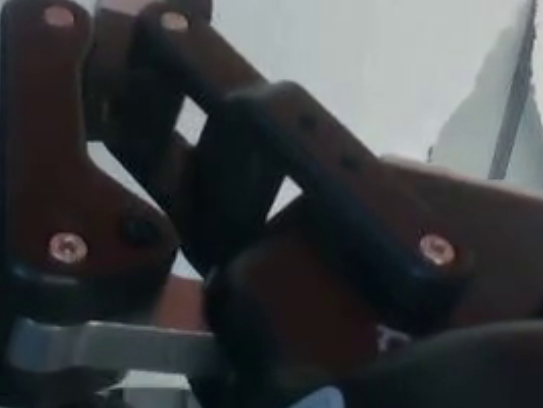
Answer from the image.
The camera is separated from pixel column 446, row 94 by 58.7 centimetres.
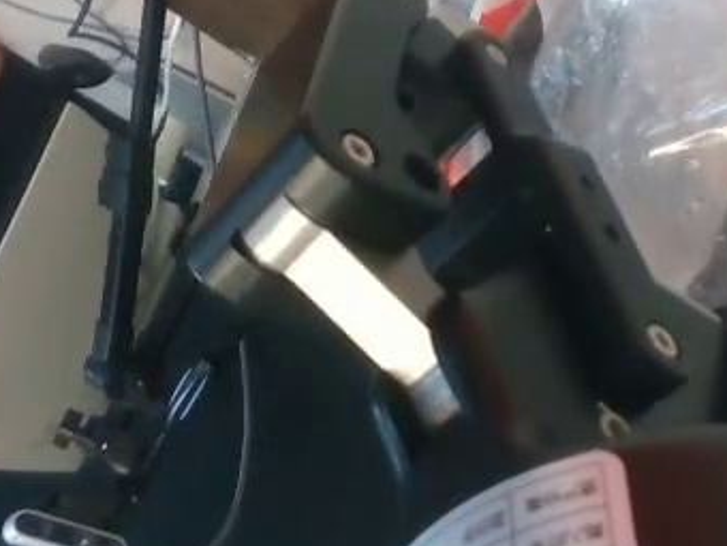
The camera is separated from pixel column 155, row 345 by 99.2 centimetres.
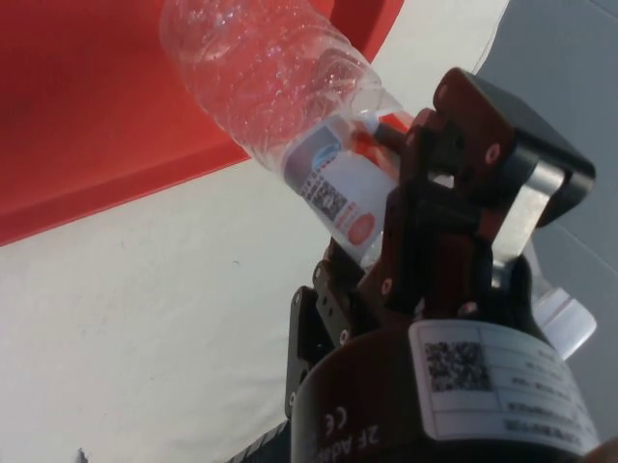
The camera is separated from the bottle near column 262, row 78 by 24.2 centimetres.
